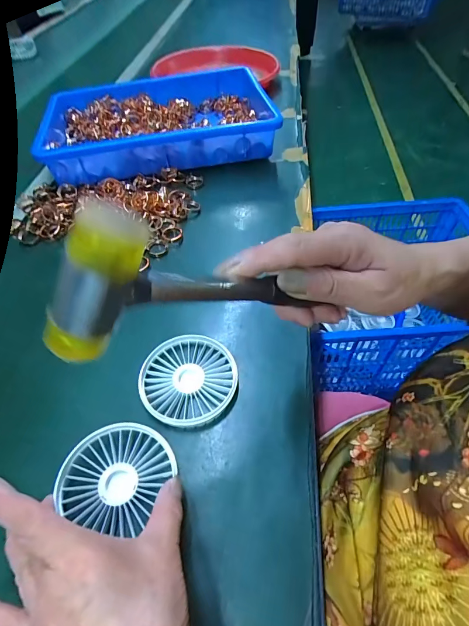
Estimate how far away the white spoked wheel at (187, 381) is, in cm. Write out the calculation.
Edges: (137, 381), (238, 381)
Actual size ~ 9.4 cm
Size in the image = 238 - 137 = 101 px
Focal length ~ 340 px
Depth = focal length * actual size / size in the image = 340 * 9.4 / 101 = 31.6 cm
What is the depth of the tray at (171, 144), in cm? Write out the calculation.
Edges: (30, 150), (281, 114)
Actual size ~ 42.9 cm
Size in the image = sqrt((281 - 30)**2 + (150 - 114)**2) = 254 px
Depth = focal length * actual size / size in the image = 340 * 42.9 / 254 = 57.4 cm
